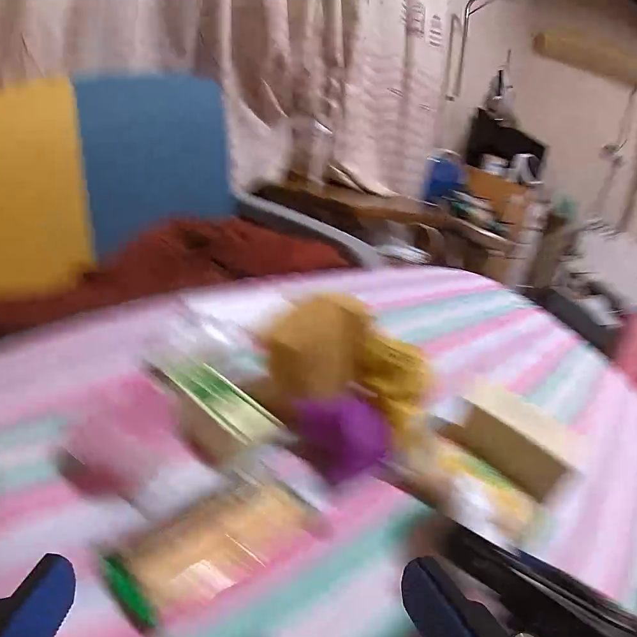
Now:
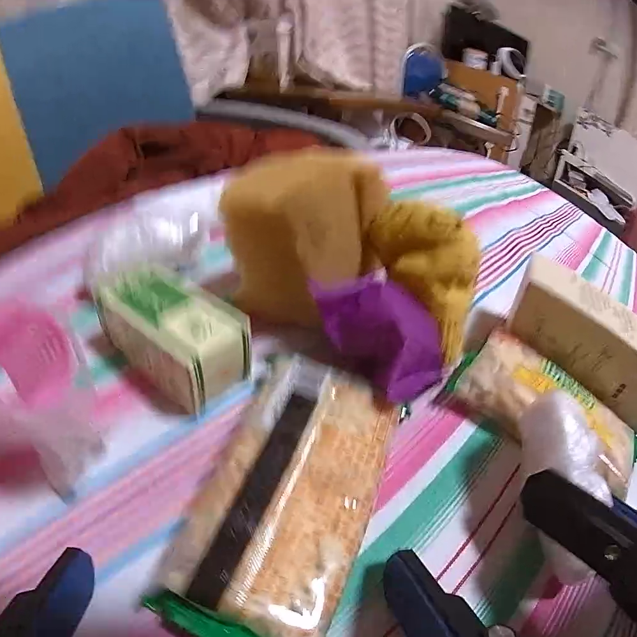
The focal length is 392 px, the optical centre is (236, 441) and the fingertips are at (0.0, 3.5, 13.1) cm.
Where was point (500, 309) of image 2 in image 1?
[447, 411]
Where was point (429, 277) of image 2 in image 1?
[388, 395]
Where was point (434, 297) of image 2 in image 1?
[391, 407]
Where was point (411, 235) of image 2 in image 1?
[380, 365]
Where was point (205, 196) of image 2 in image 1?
[240, 308]
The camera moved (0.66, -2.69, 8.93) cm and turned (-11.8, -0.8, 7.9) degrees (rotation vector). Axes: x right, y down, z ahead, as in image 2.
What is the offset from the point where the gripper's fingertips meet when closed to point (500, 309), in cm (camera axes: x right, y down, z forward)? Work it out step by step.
Same point in image 1: (447, 411)
Lens distortion: too large to triangulate
Depth by eye ≈ 18.3 cm
Right of the camera ≈ 15.6 cm
Down from the camera ≈ -7.8 cm
From the fingertips = (right, down, depth) − fingertips = (15.6, -7.8, 18.3) − (0.0, 3.5, 13.1) = (15.6, -11.3, 5.2) cm
Between the fingers? no
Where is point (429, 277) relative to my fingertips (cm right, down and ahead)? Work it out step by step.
Same point in image 1: (388, 395)
Lens distortion: too large to triangulate
Depth by eye ≈ 13.6 cm
Right of the camera ≈ 7.9 cm
Down from the camera ≈ -6.7 cm
From the fingertips = (right, down, depth) − fingertips = (7.9, -6.7, 13.6) − (0.0, 3.5, 13.1) = (7.9, -10.2, 0.5) cm
Between the fingers? no
